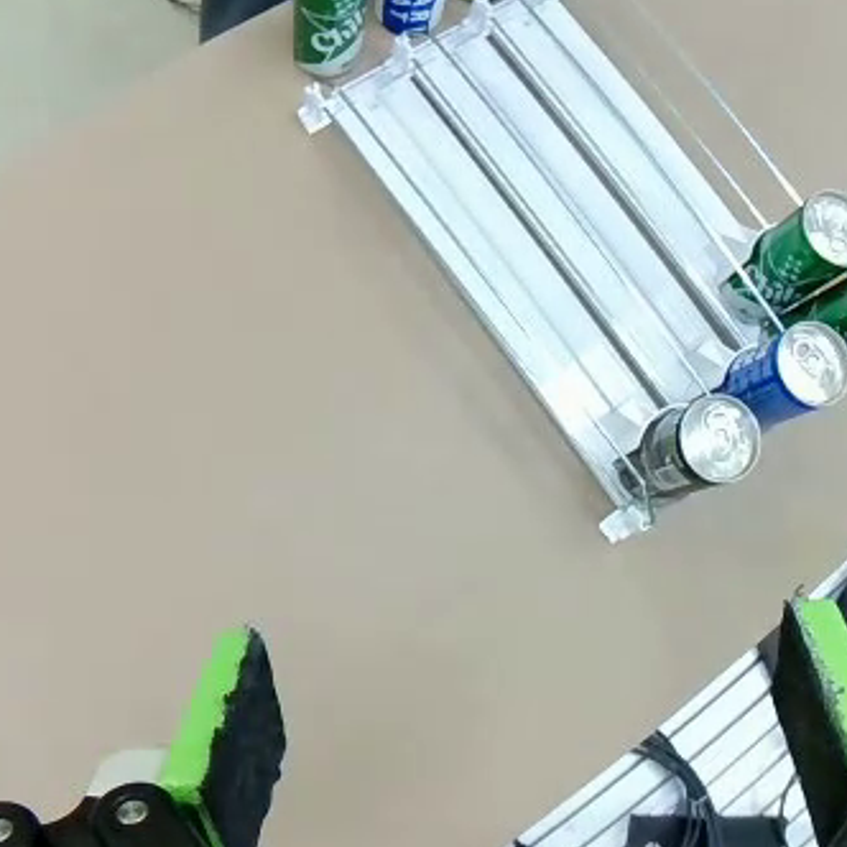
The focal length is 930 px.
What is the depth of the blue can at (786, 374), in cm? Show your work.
Physical size: about 4.7 cm
Opposite edges: (769, 341), (806, 411)
Size in the image = sqrt((806 - 769)^2 + (411 - 341)^2) = 79 px
Depth = focal length * physical size / size in the image = 930 * 4.7 / 79 = 55.3 cm
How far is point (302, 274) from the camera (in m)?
0.63
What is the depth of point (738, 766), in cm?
75.6
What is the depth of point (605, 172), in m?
0.68
